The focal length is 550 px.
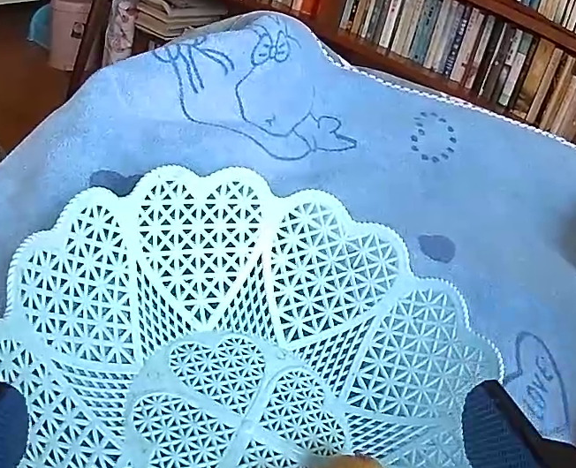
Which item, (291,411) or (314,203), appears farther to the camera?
(314,203)

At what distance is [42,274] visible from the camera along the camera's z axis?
186mm

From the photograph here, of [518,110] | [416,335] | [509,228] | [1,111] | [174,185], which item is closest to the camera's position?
[174,185]

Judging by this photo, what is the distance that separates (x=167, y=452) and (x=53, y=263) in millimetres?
87

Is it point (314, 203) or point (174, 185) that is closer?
point (174, 185)

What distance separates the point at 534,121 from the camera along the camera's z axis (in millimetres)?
1276

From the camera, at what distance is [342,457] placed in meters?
0.213

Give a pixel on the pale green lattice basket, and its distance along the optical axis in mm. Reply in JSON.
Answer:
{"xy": [159, 275], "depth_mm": 241}

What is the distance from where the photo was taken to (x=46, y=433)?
164 millimetres

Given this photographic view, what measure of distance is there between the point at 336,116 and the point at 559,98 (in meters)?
0.987

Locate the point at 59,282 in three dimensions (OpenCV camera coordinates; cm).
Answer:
(-8.7, 1.9, 19.6)

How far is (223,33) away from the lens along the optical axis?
0.367 m

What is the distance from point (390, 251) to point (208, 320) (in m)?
0.097

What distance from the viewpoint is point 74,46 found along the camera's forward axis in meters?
2.182

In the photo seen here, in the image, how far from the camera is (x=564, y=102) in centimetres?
120.4

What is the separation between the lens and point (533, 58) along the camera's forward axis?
48.43 inches

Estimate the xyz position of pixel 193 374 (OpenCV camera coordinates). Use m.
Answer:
(-0.041, 0.062, 0.232)

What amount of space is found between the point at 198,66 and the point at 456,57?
1187 millimetres
